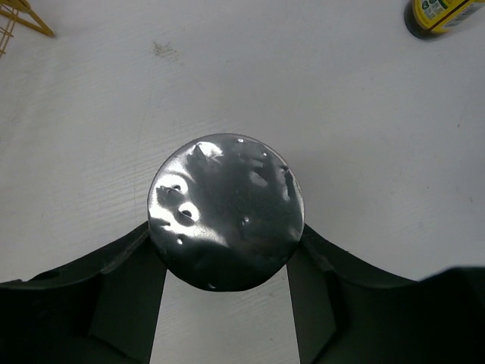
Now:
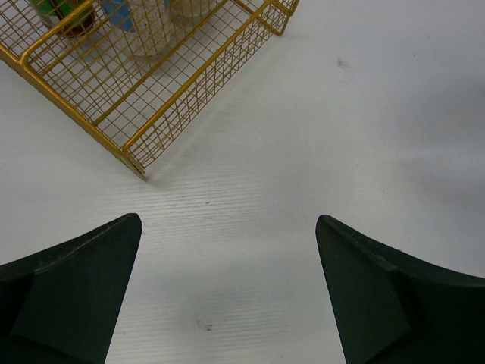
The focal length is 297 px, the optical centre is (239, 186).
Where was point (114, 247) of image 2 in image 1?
on the gripper
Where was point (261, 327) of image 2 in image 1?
out of view
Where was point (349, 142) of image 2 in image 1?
hidden
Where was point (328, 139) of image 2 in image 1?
hidden
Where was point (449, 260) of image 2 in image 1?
hidden
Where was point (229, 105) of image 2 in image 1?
[10, 174]
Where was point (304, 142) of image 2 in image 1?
[132, 194]
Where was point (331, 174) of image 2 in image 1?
hidden
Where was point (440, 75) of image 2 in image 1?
[320, 16]
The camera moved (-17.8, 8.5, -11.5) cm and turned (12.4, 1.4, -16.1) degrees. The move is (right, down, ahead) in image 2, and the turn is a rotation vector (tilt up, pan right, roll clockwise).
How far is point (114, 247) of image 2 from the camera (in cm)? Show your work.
Same point in image 1: it moves with the camera, so can't triangulate
Estimated depth ≈ 12.0 cm
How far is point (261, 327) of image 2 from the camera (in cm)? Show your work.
Same point in image 1: out of view, so can't triangulate
Estimated depth ≈ 31.0 cm
